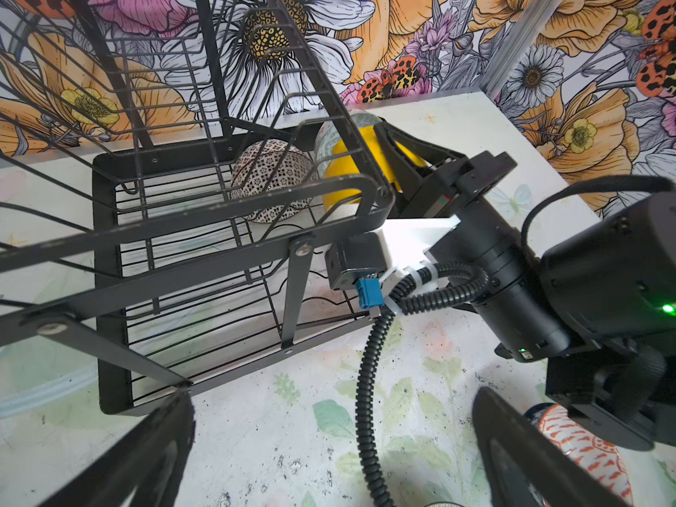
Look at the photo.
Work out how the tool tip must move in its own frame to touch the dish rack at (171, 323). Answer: 185 millimeters left, then 136 millimeters down, then 197 millimeters forward
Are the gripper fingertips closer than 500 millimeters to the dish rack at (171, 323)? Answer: yes
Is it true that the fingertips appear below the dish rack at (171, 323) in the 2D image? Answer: yes
